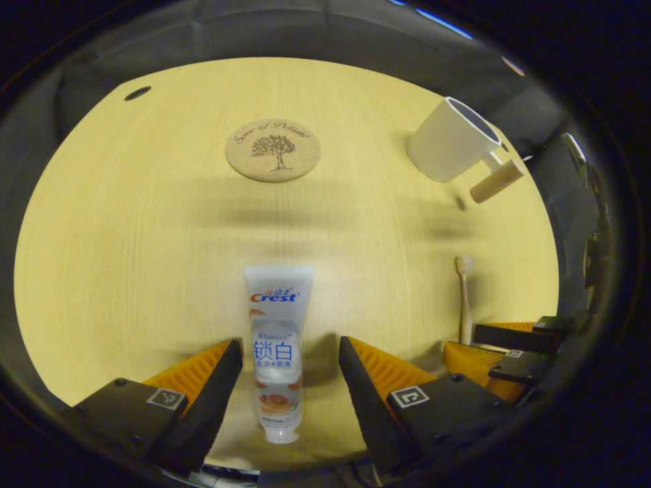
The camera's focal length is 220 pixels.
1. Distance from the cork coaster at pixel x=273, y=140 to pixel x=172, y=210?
12.3 centimeters
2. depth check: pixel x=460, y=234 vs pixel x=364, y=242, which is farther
pixel x=460, y=234
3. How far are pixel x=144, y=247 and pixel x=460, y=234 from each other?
31.8 centimeters
